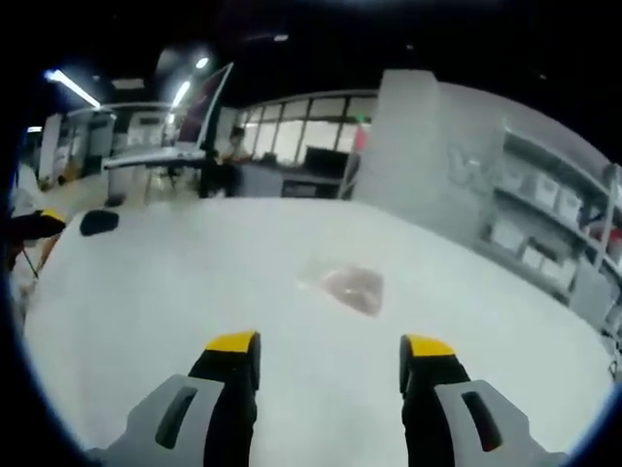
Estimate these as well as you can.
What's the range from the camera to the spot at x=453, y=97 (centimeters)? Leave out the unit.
206
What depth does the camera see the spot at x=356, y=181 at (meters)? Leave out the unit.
3.21
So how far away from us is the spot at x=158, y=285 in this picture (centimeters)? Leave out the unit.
18
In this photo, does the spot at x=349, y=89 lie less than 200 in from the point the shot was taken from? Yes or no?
yes
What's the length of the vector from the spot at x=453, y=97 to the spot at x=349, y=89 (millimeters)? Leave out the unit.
1926
